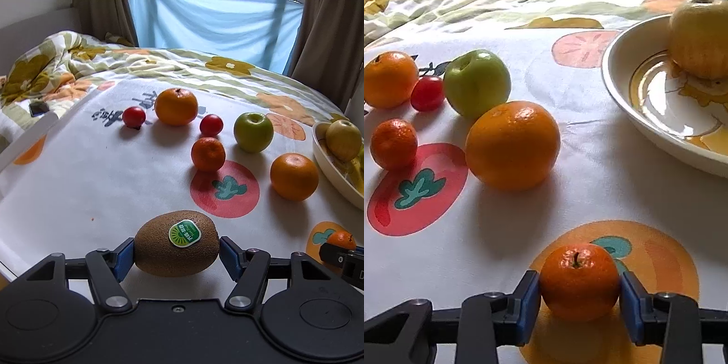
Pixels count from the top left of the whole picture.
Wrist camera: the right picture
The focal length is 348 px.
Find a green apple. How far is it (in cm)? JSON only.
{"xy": [477, 83], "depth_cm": 23.3}
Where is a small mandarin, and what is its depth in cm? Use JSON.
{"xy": [579, 281], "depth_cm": 12.5}
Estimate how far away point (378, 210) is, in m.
0.22
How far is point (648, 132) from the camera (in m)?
0.19
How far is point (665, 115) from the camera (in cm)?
23.5
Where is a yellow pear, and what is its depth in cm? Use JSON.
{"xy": [709, 35], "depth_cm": 22.3}
